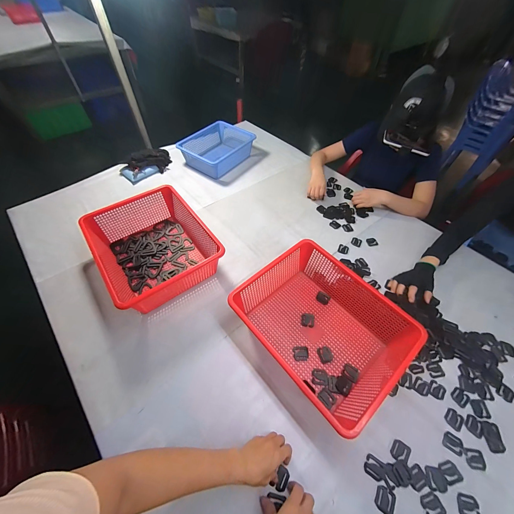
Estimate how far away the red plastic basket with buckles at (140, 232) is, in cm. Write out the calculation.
Edge pixels: (106, 288), (217, 238)
Physical size ≈ 38.7 cm
Size in the image = √((217 - 106)² + (288 - 238)²) = 122 px
Focal length ≈ 230 px
Depth = focal length · physical size / size in the image = 230 · 38.7 / 122 = 73.0 cm
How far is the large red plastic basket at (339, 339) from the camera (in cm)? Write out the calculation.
Edge pixels: (273, 260), (389, 394)
Physical size ≈ 46.4 cm
Size in the image = √((389 - 273)² + (394 - 260)²) = 177 px
Depth = focal length · physical size / size in the image = 230 · 46.4 / 177 = 60.3 cm
